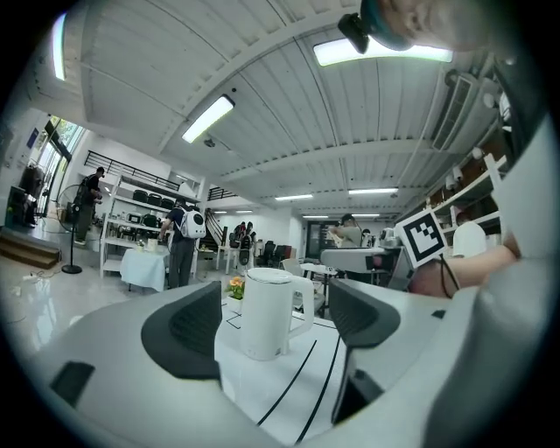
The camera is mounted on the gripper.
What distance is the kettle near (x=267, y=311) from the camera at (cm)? 27.9 cm
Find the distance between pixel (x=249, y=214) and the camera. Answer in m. 5.612 m
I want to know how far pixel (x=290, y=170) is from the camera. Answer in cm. 311.0 cm
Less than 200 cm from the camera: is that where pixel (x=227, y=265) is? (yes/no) no
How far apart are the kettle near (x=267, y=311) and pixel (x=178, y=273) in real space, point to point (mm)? 2037 mm
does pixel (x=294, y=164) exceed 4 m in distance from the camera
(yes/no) no
